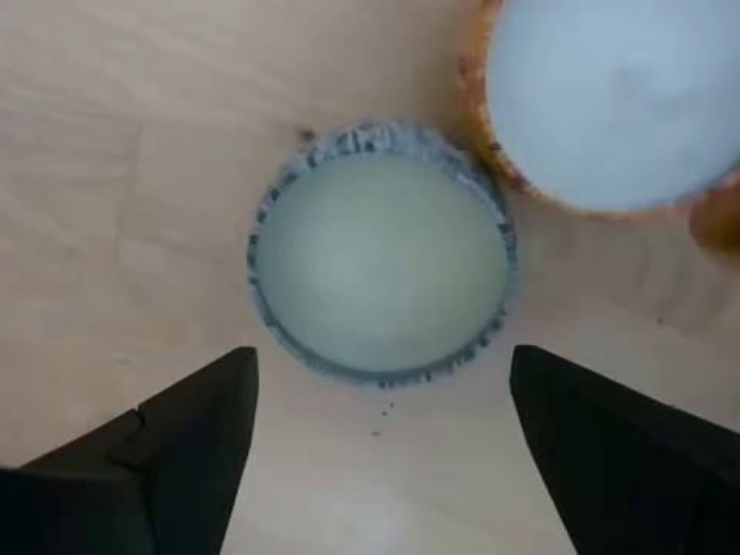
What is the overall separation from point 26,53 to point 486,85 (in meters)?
0.123

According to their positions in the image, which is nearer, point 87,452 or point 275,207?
point 87,452

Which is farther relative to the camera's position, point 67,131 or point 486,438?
point 486,438

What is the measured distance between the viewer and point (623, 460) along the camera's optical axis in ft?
0.240

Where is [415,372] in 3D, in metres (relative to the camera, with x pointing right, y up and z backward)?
(0.011, -0.023, -0.122)

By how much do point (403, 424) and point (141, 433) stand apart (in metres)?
0.119

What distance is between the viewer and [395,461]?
7.01 inches

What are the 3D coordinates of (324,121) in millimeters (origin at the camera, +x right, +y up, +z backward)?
(-12, 41, -131)

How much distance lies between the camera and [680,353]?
0.499 feet

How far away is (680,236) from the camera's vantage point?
0.452ft

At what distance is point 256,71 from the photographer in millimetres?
127

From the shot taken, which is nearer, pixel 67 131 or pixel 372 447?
pixel 67 131

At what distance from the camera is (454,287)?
117 millimetres

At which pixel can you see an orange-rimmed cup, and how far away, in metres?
(642, 94), 0.095 metres

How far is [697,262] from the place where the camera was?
0.140 metres

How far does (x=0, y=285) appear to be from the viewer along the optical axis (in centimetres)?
16.0

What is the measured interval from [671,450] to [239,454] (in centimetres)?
6.8

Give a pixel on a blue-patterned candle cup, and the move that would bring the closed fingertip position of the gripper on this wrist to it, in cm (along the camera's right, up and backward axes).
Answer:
[383, 253], offset (0.0, 2.4, -0.3)

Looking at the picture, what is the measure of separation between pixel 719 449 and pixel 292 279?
0.080 m
